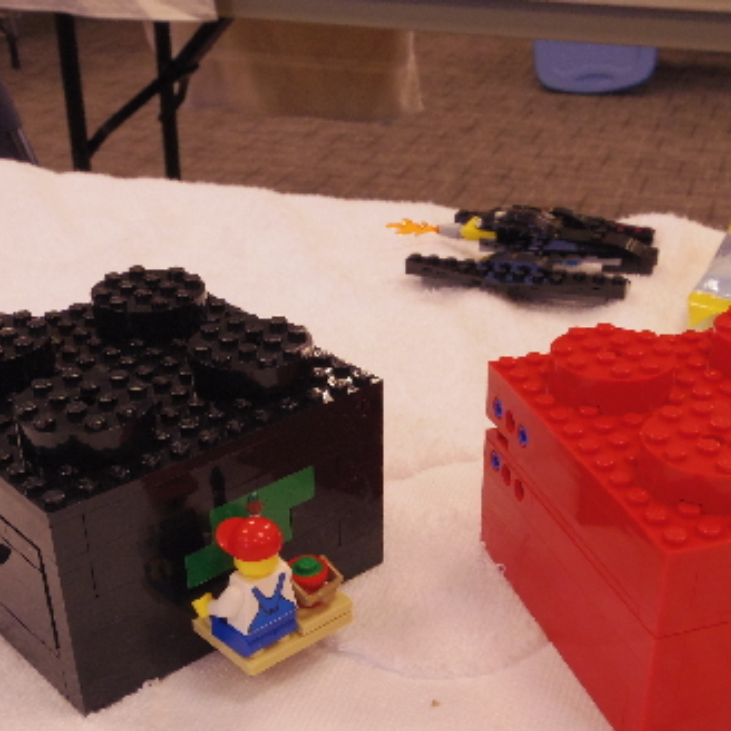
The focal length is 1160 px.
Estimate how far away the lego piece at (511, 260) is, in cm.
53.1
